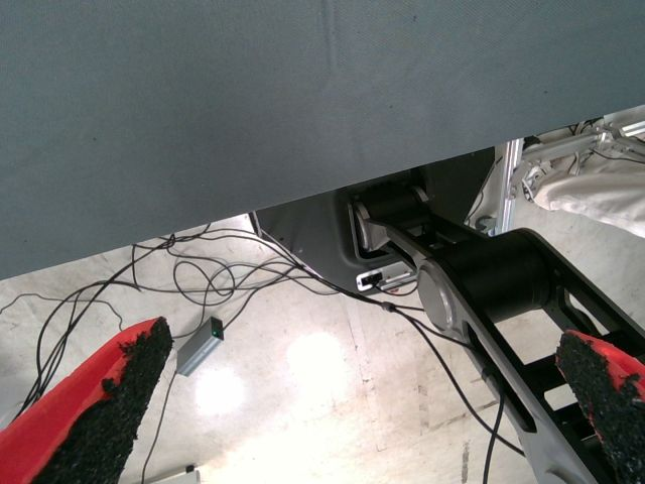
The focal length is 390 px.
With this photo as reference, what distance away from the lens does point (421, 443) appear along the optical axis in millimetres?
2204

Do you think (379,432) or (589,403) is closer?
(589,403)

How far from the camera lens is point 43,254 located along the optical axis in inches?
7.89

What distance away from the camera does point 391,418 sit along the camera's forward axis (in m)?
1.988

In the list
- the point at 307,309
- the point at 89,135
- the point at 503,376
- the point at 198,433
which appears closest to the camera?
the point at 89,135

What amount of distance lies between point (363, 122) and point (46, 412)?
0.192m

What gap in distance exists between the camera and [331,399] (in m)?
1.758

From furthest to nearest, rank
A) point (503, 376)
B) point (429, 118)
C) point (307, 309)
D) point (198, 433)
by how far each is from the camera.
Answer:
point (198, 433) > point (307, 309) > point (503, 376) > point (429, 118)

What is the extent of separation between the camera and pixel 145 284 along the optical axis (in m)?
1.177

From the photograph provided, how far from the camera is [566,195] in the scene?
132.1 cm

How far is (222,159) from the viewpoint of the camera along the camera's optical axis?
203 millimetres

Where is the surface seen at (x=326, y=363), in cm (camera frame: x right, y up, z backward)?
(-1.3, -48.4, -161.4)

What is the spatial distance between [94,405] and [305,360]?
1567mm

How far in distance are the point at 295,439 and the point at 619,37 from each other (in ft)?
6.378

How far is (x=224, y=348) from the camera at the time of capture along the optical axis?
1.413 metres

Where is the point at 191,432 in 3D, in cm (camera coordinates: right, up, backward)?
(-56.9, -77.2, -161.3)

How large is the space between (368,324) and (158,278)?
79.8cm

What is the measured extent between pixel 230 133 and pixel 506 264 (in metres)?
0.446

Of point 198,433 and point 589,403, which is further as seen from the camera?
point 198,433

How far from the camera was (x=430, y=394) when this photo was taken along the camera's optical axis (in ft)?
6.443

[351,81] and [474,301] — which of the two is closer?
[351,81]

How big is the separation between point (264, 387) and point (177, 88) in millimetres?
1563

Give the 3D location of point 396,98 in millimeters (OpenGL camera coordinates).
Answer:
(37, 81, -215)
